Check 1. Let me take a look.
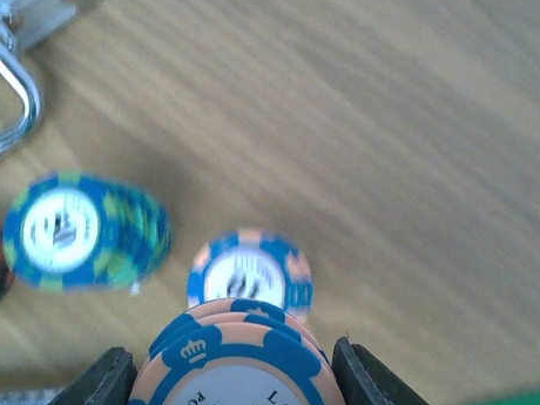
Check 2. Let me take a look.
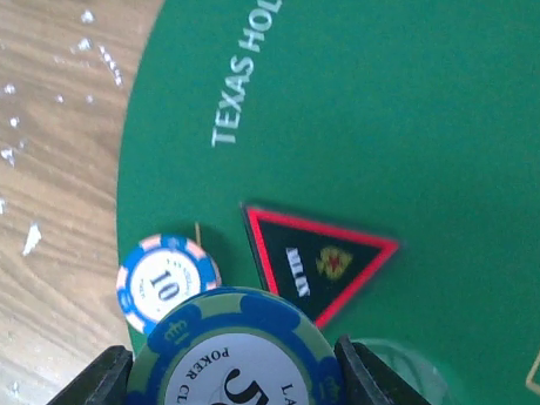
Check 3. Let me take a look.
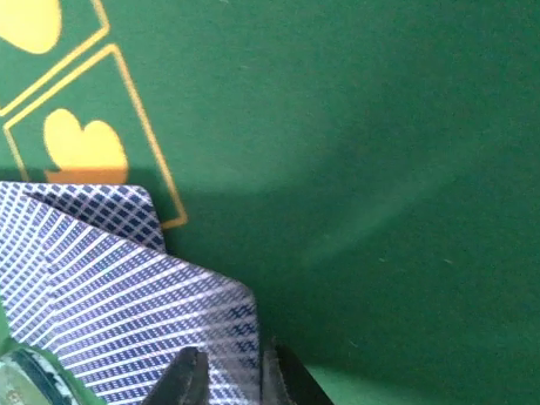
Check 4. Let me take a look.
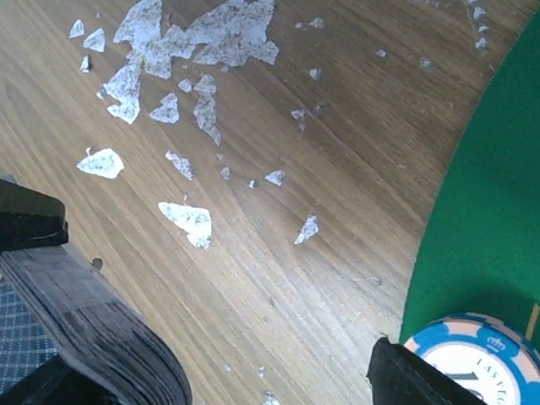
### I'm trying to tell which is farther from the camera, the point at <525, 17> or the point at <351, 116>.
the point at <351, 116>

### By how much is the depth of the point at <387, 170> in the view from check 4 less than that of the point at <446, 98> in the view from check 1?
5.2 cm

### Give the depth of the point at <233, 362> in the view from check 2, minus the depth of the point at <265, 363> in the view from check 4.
-11.3 cm

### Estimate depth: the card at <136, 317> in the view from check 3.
11.4 cm

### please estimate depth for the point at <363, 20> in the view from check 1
22.2 cm

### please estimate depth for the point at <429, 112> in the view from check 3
7.2 cm

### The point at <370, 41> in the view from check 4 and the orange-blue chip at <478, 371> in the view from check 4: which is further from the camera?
the point at <370, 41> in the view from check 4

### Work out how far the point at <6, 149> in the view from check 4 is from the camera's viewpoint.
28.4 cm

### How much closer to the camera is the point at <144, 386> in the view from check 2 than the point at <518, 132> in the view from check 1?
13.1 cm

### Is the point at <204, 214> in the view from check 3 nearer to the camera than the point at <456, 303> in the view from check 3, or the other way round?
the point at <456, 303> in the view from check 3

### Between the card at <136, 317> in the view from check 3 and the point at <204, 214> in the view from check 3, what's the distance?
3.6 cm

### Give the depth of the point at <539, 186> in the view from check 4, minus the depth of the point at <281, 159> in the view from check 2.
-6.3 cm

